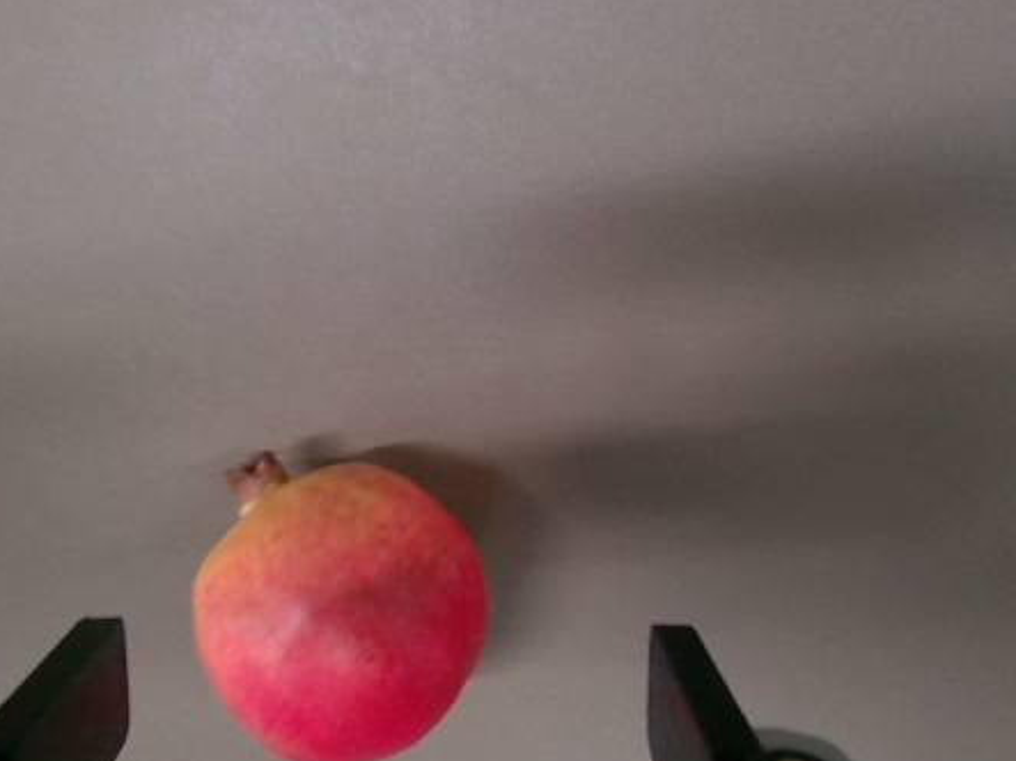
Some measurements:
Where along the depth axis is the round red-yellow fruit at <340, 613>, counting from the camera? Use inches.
8.3 inches

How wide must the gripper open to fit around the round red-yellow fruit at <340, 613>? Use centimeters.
7.6 centimeters

